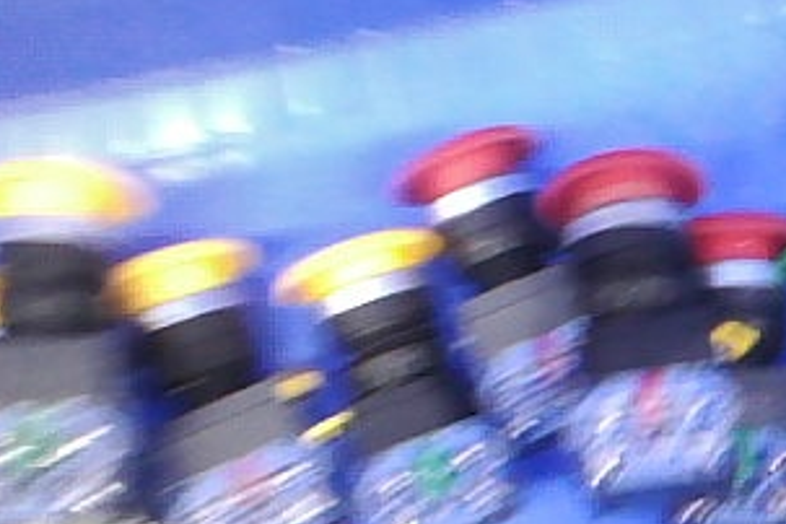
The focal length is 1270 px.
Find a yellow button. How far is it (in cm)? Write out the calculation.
Location: (377, 255)
Endpoints: (276, 291), (435, 234)
Size in the image = √((435 - 276)² + (291 - 234)²) = 169 px
Actual size ≈ 4.1 cm
Depth = focal length × actual size / size in the image = 1270 × 4.1 / 169 = 30.8 cm
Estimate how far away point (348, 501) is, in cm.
30.6
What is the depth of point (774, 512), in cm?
29.8
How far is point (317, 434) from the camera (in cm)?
29.9
